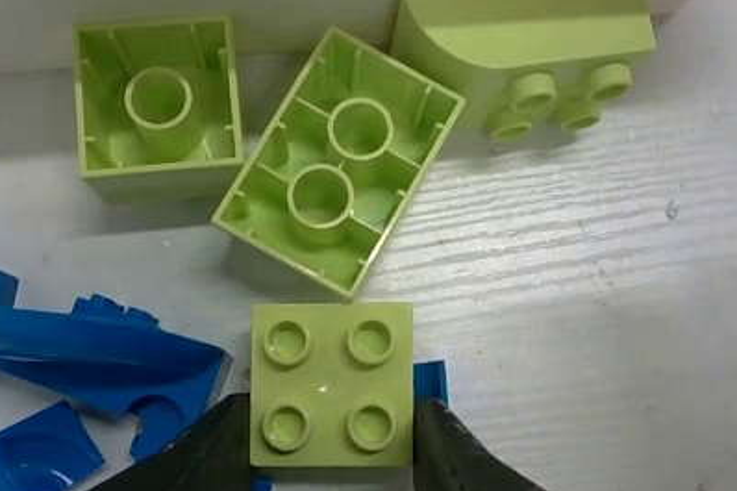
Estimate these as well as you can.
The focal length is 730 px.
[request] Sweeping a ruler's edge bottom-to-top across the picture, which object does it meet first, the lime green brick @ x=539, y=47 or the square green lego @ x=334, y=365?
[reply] The square green lego.
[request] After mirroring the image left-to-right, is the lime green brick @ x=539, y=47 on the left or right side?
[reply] Left.
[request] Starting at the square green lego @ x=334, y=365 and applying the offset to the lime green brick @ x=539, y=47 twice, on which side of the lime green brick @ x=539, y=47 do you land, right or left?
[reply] Right.
